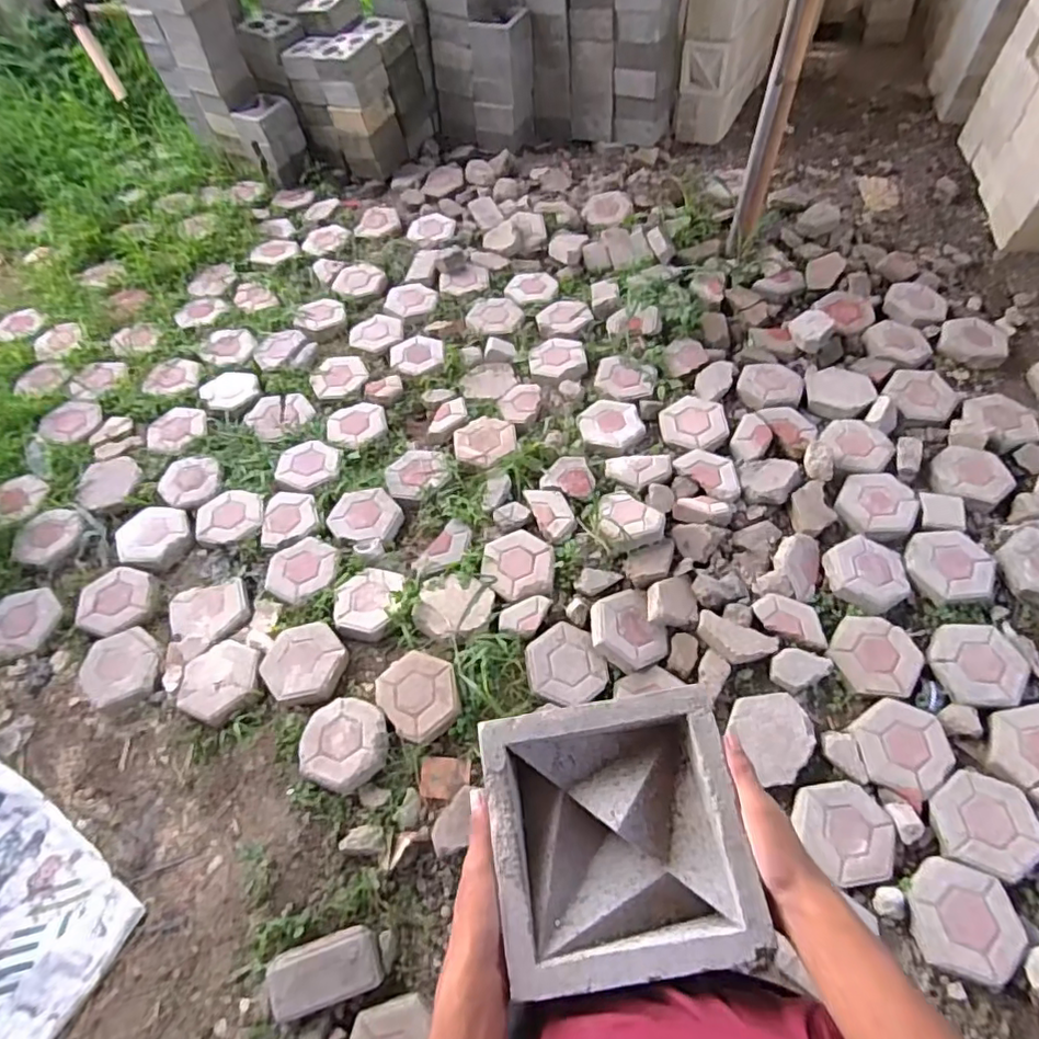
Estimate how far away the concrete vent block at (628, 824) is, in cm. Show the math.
Opposite edges: (602, 701), (643, 985)
Actual span ≈ 23.7 cm
Span in pixels = √((643 - 602)² + (985 - 701)²) = 287 px
Focal length ≈ 610 px
Distance from the camera = focal length · actual span / span in pixels = 610 · 23.7 / 287 = 50.4 cm
